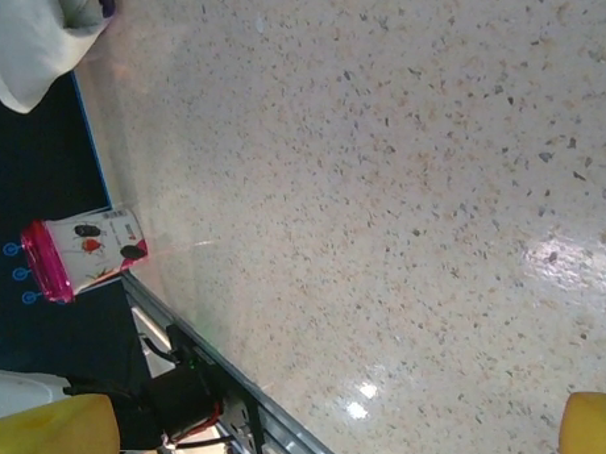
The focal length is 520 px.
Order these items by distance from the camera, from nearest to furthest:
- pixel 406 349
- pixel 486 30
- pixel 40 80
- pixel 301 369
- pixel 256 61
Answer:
pixel 486 30 < pixel 406 349 < pixel 256 61 < pixel 301 369 < pixel 40 80

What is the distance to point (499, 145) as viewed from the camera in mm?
168

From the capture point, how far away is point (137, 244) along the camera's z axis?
0.596m

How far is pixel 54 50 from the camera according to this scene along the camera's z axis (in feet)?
1.437

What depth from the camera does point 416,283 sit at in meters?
0.226

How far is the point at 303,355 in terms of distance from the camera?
347 millimetres

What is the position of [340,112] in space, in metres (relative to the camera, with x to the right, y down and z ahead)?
(0.017, -0.052, 0.233)

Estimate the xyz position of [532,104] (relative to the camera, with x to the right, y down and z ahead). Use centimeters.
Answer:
(7.0, -3.7, 15.3)

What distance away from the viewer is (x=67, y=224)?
0.568 metres

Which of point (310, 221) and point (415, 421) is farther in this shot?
point (310, 221)

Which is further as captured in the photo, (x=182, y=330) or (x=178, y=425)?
(x=182, y=330)

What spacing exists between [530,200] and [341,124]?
0.322ft

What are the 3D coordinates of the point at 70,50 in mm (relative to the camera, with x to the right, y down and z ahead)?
(-193, -147, 437)

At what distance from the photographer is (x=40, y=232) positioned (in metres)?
0.550

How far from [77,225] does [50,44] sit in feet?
0.675

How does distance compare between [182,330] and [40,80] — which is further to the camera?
[182,330]

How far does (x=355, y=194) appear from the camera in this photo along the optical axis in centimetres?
24.3

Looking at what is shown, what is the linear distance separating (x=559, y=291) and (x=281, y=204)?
17.4cm

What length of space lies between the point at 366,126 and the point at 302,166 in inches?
2.43

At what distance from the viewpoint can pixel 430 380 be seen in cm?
24.0

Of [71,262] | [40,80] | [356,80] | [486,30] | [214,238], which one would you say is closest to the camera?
[486,30]

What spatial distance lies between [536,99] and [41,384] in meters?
0.453

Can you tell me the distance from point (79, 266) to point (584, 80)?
0.534 metres
